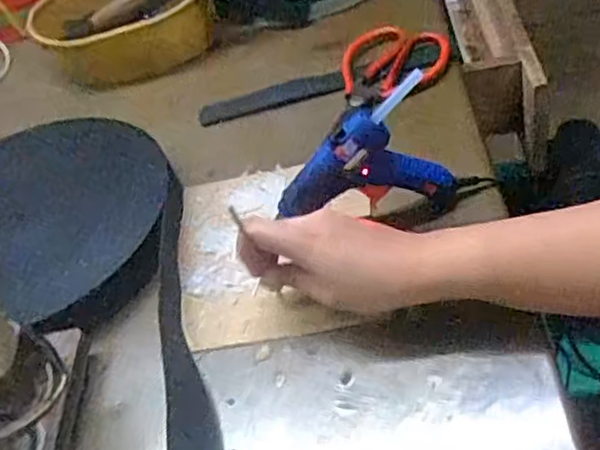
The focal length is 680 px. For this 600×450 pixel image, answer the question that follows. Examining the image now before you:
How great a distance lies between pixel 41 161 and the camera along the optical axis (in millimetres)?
600

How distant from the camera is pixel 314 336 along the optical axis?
0.463 m

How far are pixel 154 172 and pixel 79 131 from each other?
0.083 m

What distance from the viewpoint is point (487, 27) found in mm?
774

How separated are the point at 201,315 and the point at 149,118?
0.262 m

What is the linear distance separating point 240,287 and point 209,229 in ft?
0.234

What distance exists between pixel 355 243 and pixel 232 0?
399mm

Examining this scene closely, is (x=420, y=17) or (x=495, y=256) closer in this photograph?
(x=495, y=256)

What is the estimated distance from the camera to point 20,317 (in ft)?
1.669

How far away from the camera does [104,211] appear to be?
55.6 centimetres

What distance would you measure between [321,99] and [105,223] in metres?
0.221

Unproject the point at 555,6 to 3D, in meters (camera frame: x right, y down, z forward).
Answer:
(0.598, -0.509, 1.534)

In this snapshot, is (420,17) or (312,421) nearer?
(312,421)

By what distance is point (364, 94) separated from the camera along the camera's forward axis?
0.640 m

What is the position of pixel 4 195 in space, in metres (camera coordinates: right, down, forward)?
(-0.231, -0.022, 0.581)

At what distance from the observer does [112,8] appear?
0.715m

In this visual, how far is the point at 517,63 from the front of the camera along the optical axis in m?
0.662

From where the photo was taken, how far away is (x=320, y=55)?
0.738 metres

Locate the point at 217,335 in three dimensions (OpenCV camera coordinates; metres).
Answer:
(-0.056, 0.078, 0.485)

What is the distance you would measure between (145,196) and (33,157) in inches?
4.46
